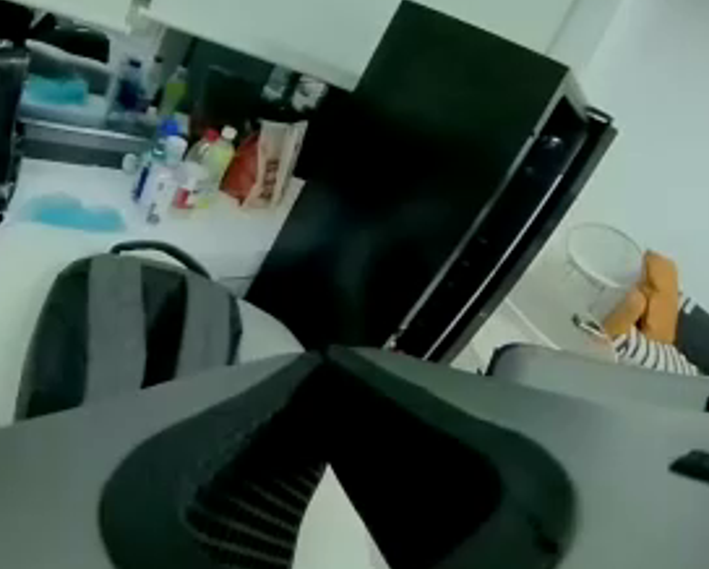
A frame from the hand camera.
Operator: Is the backpack seen at (123,330) less than 18 cm away from where the picture was taken?
Options: Yes | No
Robot: No
Operator: camera to the surface at (264,150) distance pls
Options: 145.4 cm | 93.1 cm
Robot: 93.1 cm
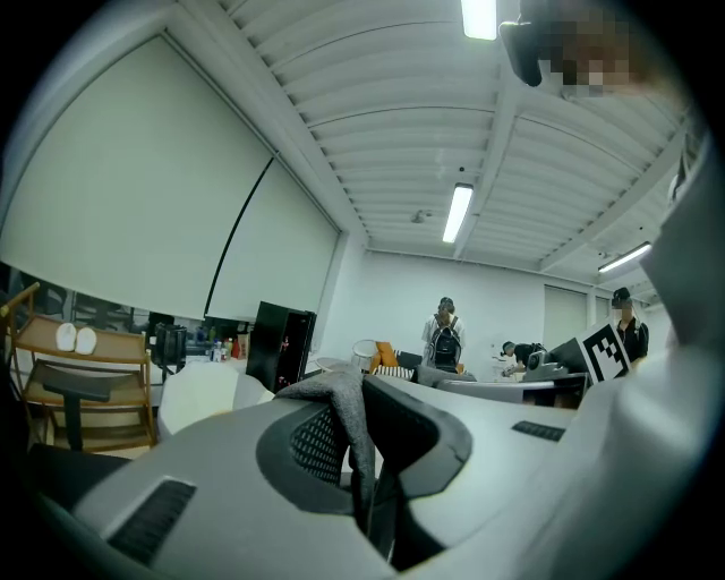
Operator: Is the surface at (349,322) less than 300 cm away from where the picture was taken?
Options: Yes | No
Robot: No
Operator: camera to the surface at (211,363) distance pls
Options: 106.7 cm | 192.5 cm
Robot: 106.7 cm
